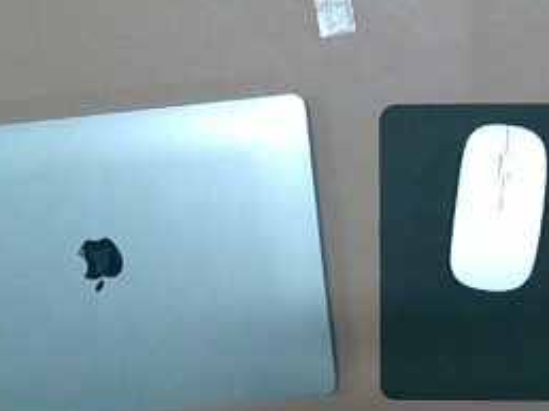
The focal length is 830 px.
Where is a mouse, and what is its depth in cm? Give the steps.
Position in the image: (503, 177)
Edge pixels: (487, 291), (510, 127)
Size in pixels = √((510 − 487)² + (291 − 127)²) = 166 px
Actual size ≈ 11.4 cm
Depth = focal length × actual size / size in pixels = 830 × 11.4 / 166 = 57.0 cm
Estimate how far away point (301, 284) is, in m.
0.570
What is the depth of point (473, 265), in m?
0.573
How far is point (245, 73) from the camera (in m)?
0.566
